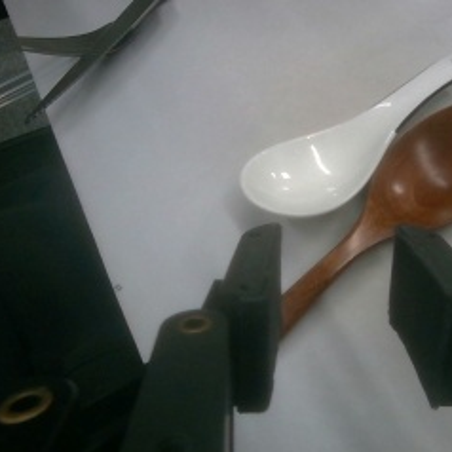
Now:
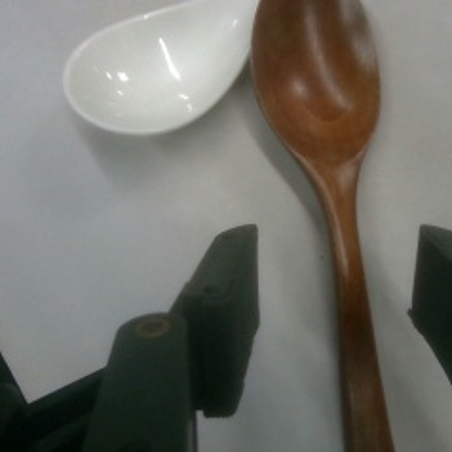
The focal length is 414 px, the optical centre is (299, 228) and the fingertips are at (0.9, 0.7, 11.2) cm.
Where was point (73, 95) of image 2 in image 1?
[246, 186]
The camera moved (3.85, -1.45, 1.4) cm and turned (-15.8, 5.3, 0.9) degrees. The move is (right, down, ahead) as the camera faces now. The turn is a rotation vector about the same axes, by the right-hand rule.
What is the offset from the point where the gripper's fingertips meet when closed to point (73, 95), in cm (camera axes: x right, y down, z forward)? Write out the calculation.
In image 1: (246, 186)
Lens distortion: small
Corrected for the turn = (246, 186) rotated by (15.8, -5.3, -0.9) degrees = (199, 63)
Parallax in x = 199 - 73 = 126 px
Pixels from centre = 199 - 299 = -100 px
Depth = (focal length × move right - pixels from centre × move ahead) / parallax = (414 × 3.85 - (-100) × 1.4) / 126 = (1593.9 - (-140)) / 126 = 1733.9 / 126 = 13.8 cm
Right of the camera = (x - centre x) × depth / focal length = (73 - 299) × 13.8 / 414 = -7.5 cm
Down from the camera = (y - centre y) × depth / focal length = (95 - 228) × 13.8 / 414 = -4.4 cm
Offset = (right, down, depth) - fingertips = (-7.5, -4.4, 13.8) - (0.9, 0.7, 11.2) = (-8.4, -5.1, 2.6) cm
If I closed now, would that point be between the fingertips? no
